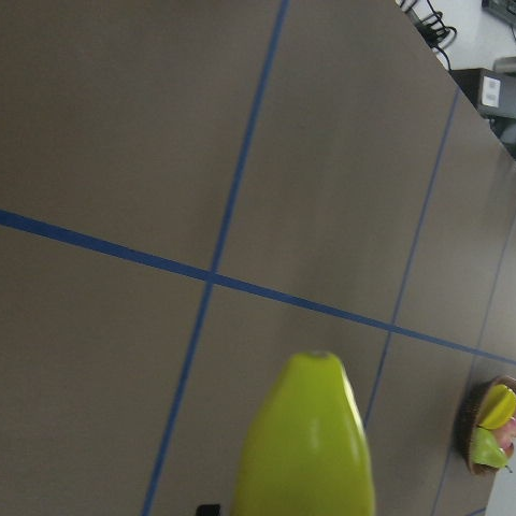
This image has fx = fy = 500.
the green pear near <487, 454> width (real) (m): 0.066
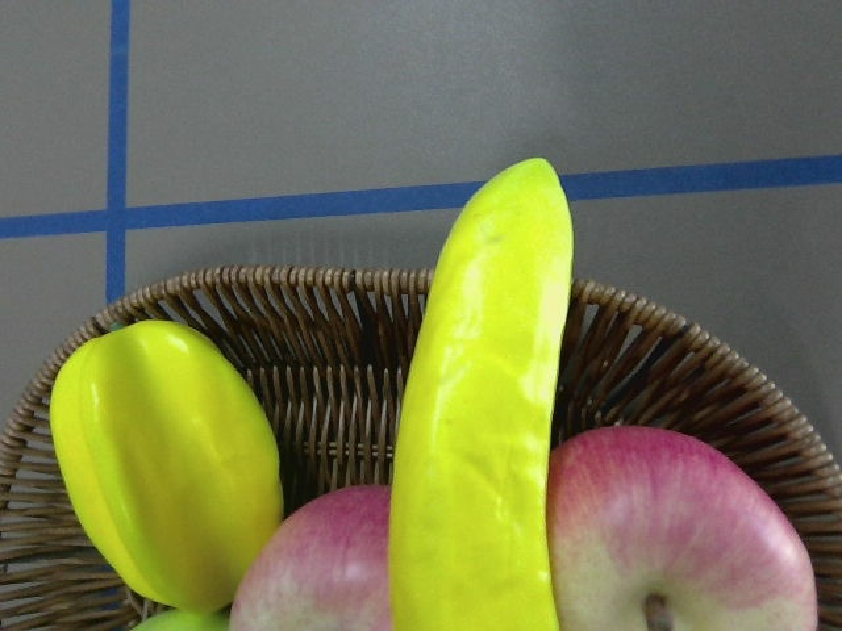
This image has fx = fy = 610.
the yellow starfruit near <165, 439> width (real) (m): 0.068
